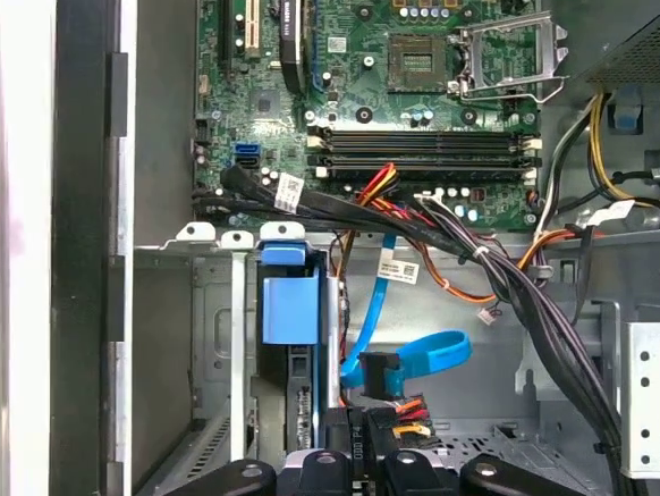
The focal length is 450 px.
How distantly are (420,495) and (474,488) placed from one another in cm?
2.0

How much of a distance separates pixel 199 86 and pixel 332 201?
151mm

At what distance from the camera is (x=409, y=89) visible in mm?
320

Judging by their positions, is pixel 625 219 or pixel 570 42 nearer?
pixel 625 219

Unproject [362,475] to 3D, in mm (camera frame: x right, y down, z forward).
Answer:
(10, 67, 132)

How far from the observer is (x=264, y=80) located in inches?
12.68

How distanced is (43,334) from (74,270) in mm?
221

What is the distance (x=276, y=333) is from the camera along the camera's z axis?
0.175 m

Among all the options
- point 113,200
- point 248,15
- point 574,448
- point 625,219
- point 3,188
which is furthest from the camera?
point 3,188

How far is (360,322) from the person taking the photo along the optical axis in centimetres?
32.8

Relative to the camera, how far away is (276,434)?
179mm

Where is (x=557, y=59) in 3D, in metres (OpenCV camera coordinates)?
(0.150, -0.124, 0.297)

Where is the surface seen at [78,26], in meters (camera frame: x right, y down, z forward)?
(-0.091, -0.080, 0.163)

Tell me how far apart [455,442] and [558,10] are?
30.5 centimetres

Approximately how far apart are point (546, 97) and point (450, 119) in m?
0.064

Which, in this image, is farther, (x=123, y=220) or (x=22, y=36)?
(x=22, y=36)

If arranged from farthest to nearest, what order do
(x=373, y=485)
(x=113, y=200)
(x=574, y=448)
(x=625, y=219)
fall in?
(x=574, y=448)
(x=625, y=219)
(x=113, y=200)
(x=373, y=485)

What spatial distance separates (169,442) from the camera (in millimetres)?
261

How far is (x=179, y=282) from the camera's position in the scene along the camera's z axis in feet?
0.974

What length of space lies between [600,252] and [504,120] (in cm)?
12.4

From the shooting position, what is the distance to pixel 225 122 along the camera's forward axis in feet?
1.049

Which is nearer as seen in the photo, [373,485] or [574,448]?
[373,485]

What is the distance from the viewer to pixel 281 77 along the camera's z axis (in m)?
0.323
